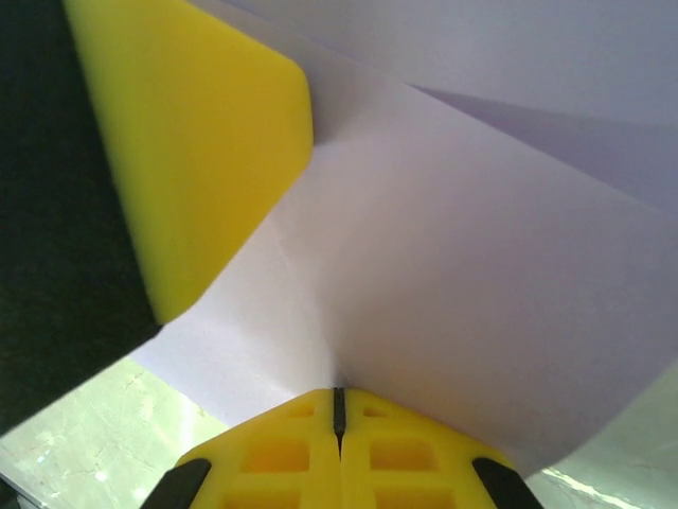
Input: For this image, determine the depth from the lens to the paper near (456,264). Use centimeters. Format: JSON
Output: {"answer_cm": 7.0}
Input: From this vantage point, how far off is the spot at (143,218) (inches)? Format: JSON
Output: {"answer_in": 1.6}
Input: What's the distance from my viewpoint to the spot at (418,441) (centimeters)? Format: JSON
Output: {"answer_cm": 7.0}
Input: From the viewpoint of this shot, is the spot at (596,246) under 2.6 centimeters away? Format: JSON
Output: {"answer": false}
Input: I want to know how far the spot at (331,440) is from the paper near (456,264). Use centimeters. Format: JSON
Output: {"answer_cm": 3.6}
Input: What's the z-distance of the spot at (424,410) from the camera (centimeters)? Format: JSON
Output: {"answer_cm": 8.5}
